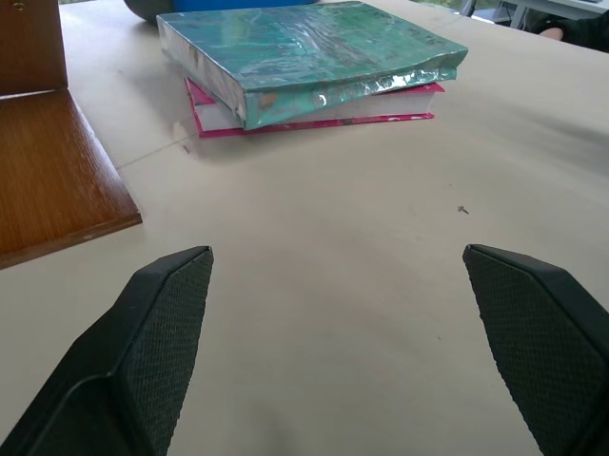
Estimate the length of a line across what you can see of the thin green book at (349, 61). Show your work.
Actual size ≈ 24.0 cm
Edge pixels: (187, 72), (465, 54)
Size in the image = √((465 - 187)² + (72 - 54)²) = 279 px
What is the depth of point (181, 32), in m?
0.30
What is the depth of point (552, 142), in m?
0.34
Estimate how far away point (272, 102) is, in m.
0.25
